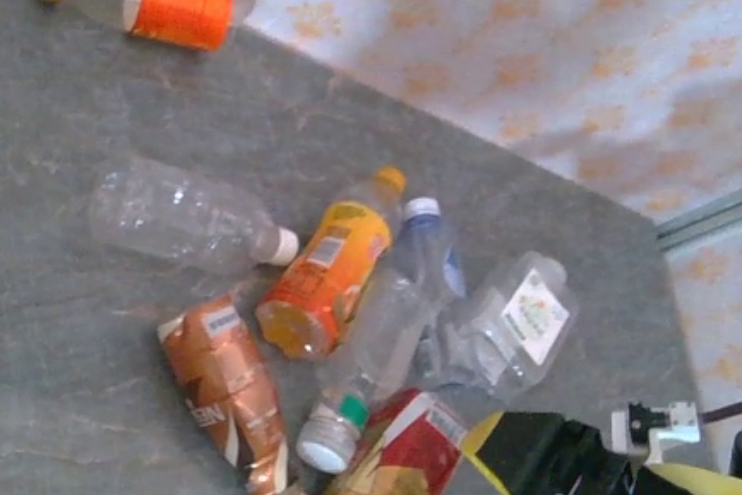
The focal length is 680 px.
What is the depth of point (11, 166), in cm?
46.9
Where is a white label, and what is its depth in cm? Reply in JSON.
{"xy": [535, 316], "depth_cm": 63.5}
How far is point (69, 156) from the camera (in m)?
0.497
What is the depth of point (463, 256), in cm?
69.6
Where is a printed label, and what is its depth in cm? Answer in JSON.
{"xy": [324, 278], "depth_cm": 50.2}
